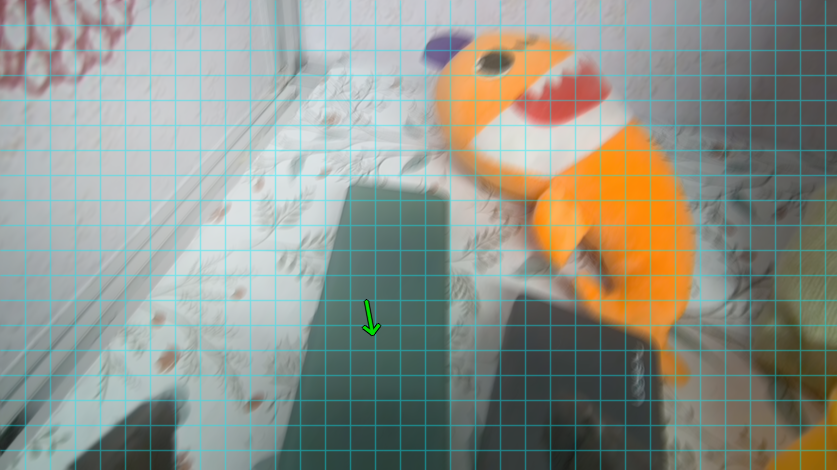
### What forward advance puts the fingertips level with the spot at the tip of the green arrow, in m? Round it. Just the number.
0.08

